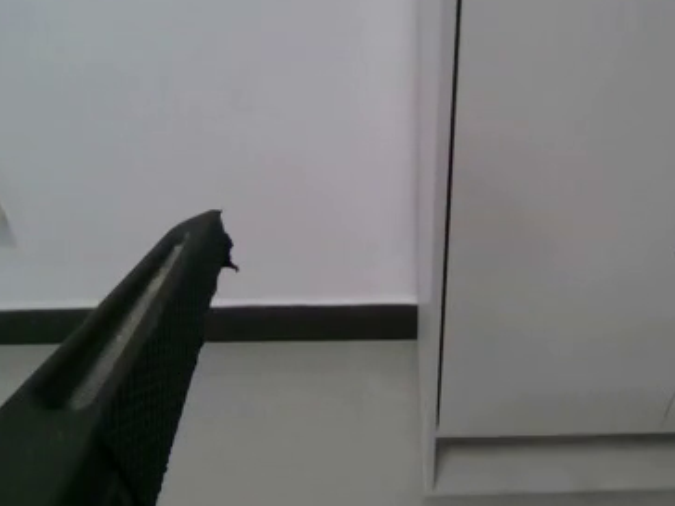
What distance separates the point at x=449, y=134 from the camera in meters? 0.369
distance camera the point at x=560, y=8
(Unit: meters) 0.316
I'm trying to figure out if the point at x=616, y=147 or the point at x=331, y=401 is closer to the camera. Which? point at x=616, y=147
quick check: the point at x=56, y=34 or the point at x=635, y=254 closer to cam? point at x=635, y=254
